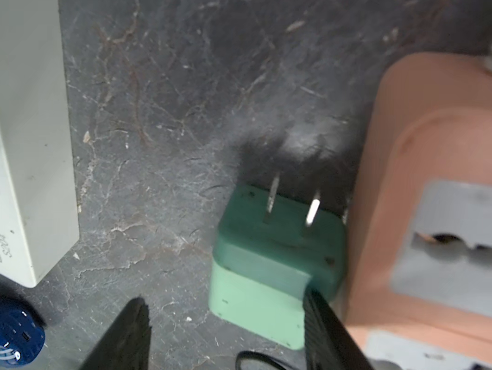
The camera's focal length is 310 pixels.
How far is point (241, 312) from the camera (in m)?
0.114
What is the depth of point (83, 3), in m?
0.106
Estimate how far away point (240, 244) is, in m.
0.098
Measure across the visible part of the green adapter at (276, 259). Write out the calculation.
True size ~ 5.0 cm
Endpoints: (246, 329), (302, 203)
Size in pixels = sqrt((302 - 246)**2 + (329 - 203)**2) = 138 px
